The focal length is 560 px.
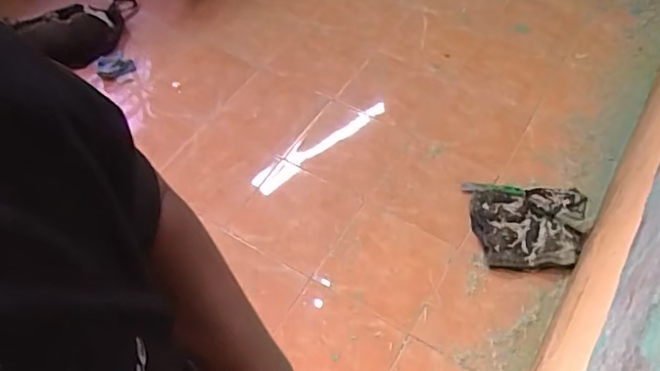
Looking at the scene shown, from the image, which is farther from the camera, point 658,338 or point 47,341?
point 658,338

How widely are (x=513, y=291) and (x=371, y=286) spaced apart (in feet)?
1.25

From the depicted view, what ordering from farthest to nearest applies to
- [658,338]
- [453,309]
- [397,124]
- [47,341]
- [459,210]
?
[397,124] > [459,210] > [453,309] > [658,338] > [47,341]

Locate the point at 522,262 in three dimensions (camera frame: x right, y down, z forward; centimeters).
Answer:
(52.8, 21.2, 154.6)

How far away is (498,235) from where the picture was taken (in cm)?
158.5

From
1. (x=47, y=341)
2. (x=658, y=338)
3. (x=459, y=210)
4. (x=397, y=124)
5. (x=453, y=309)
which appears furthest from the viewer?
(x=397, y=124)

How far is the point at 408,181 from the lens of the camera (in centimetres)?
172.9

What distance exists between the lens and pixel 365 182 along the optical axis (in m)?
1.74

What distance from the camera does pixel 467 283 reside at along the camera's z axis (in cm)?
153.6

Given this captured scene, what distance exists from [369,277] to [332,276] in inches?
4.00

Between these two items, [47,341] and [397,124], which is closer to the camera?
[47,341]

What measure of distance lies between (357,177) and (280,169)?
0.24 meters

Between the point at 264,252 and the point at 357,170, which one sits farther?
the point at 357,170

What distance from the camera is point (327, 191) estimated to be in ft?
5.56

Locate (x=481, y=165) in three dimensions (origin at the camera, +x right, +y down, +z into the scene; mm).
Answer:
(467, -60, 1738)

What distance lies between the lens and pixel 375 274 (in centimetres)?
153.4

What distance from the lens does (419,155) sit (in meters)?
1.76

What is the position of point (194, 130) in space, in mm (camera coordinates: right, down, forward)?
(-445, -180, 1854)

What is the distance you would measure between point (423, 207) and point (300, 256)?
397 mm

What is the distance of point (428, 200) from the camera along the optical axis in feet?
5.52

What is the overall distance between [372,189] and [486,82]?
0.60 metres

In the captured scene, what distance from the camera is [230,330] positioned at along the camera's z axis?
16.76 inches

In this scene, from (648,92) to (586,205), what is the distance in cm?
50.2
